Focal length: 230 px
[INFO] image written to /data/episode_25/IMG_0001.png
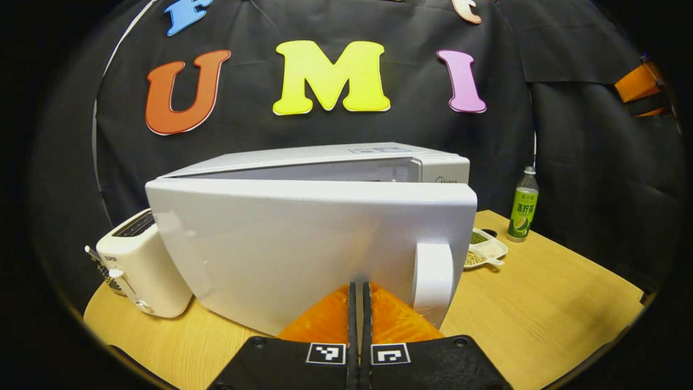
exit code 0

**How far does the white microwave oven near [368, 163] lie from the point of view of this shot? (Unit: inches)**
9.1 inches, roughly.

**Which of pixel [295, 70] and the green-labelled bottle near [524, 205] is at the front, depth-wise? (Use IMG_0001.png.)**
The green-labelled bottle near [524, 205] is the nearer one.

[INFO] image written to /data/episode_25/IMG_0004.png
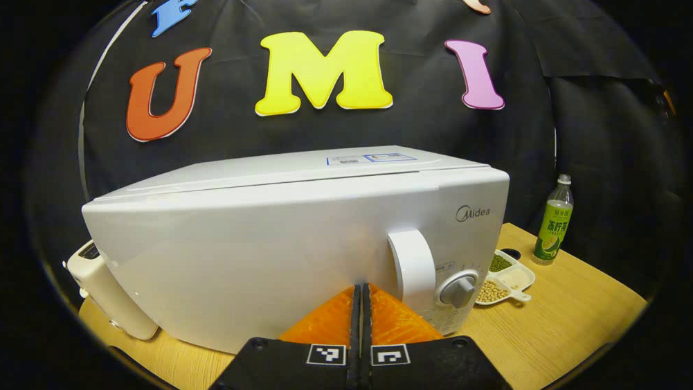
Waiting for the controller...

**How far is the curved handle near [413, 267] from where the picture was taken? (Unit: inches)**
Looks like 4.4 inches.

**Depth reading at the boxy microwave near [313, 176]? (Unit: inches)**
Roughly 5.4 inches.

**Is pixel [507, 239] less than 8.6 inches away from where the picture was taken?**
No

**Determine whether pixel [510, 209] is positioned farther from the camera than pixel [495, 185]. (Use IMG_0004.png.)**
Yes

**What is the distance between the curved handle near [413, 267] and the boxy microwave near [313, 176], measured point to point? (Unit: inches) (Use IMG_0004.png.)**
I'd say 3.4 inches.

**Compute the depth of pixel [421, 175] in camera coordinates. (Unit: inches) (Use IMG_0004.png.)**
It's 5.2 inches away.

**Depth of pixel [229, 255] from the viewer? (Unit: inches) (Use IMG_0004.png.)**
It's roughly 4.6 inches from the lens.

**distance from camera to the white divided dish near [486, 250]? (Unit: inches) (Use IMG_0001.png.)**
Looks like 15.0 inches.

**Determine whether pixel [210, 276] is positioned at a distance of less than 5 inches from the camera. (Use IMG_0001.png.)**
No

